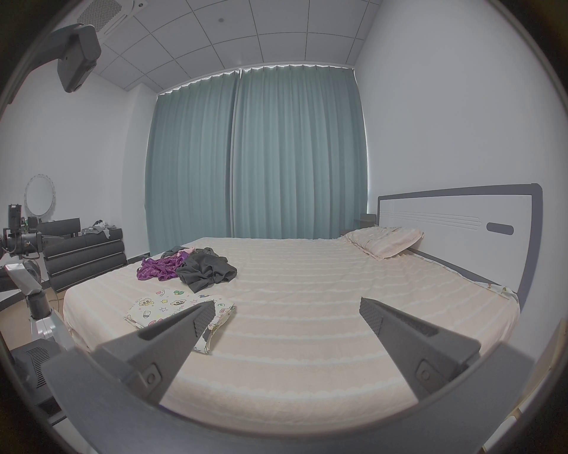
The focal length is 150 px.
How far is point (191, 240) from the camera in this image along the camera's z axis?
6.556ft

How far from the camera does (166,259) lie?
0.699 meters

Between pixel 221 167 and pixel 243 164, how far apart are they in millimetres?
309

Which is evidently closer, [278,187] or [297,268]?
[297,268]

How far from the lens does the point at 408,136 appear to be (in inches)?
35.42

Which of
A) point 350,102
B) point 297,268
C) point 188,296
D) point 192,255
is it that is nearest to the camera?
point 188,296

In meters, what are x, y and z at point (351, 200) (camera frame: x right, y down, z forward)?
(0.873, -0.344, 1.840)

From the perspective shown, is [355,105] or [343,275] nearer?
[343,275]

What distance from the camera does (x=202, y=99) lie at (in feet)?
5.610

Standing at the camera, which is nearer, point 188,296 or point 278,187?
point 188,296

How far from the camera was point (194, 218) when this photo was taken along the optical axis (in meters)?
1.948

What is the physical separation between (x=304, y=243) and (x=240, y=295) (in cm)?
93.2

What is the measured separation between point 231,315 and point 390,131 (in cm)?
183.8

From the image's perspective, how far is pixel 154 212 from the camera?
78.27 inches

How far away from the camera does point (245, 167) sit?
1.813 metres

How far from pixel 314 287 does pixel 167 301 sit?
0.543 m

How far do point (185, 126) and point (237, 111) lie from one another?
0.852m

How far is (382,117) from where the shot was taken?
1213 millimetres

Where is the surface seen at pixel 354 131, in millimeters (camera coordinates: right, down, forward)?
(926, -1238, 1679)

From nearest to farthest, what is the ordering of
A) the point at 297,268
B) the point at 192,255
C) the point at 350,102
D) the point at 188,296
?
the point at 188,296
the point at 192,255
the point at 297,268
the point at 350,102

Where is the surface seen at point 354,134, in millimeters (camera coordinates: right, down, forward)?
(919, -1199, 1685)

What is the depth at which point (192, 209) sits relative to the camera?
1.935 meters

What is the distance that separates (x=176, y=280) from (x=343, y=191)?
6.176 ft
